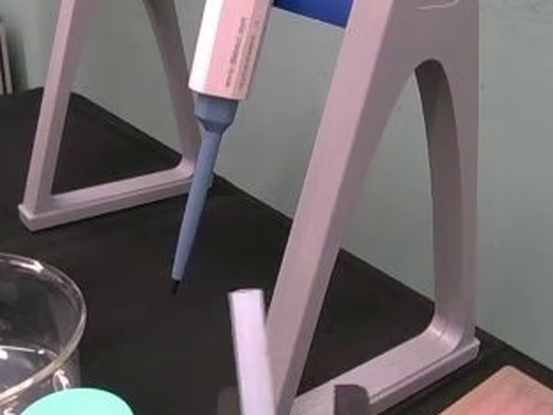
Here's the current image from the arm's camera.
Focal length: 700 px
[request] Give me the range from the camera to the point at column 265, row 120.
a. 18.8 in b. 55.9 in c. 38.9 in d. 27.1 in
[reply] c.
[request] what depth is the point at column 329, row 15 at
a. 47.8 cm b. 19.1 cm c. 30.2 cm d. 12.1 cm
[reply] c.
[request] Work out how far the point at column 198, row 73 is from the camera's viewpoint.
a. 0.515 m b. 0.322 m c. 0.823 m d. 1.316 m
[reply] b.
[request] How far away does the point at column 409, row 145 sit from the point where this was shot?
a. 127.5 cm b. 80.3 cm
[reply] b.
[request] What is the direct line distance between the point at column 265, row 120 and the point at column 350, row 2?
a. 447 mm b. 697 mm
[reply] b.
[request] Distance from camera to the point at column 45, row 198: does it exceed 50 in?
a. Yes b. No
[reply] b.
